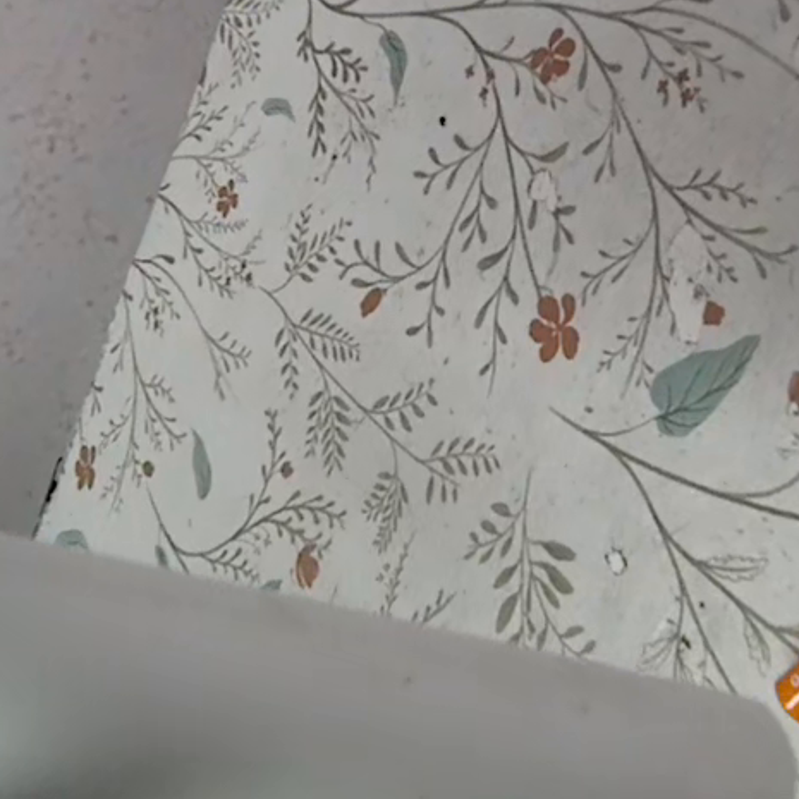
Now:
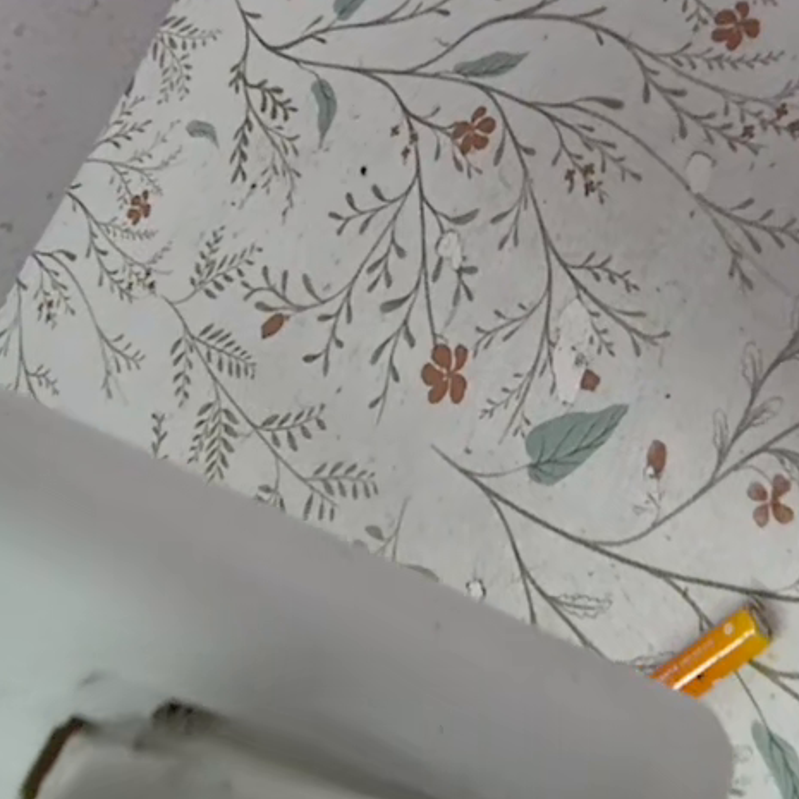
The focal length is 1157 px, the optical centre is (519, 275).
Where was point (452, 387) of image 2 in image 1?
[564, 341]
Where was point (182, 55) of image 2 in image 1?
[249, 33]
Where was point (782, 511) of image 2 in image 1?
out of view
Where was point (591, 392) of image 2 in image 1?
[717, 326]
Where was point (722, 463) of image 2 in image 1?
out of view
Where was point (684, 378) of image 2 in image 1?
out of view
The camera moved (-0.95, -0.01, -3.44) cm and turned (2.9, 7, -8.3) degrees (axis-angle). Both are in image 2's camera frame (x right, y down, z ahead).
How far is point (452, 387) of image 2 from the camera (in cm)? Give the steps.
In image 1: (564, 341)
Lens distortion: small
Corrected for the turn = (564, 341) rotated by (-2.9, -7, 8.3) degrees = (408, 396)
Shift in x = 408 − 452 = -44 px
Pixels from centre = 408 − 519 = -111 px
Depth = (focal length × move right − pixels from centre × move ahead) ÷ shift = (1157 × (-0.95) − (-111) × (-3.44)) ÷ (-44) = (-1099.15 − 381.84) ÷ (-44) = -1480.99 ÷ (-44) = 33.7 cm
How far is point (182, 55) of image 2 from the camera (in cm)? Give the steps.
In image 1: (249, 33)
Lens distortion: small, but non-square pixels can throw off triangulation
Depth by eye ≈ 47.6 cm
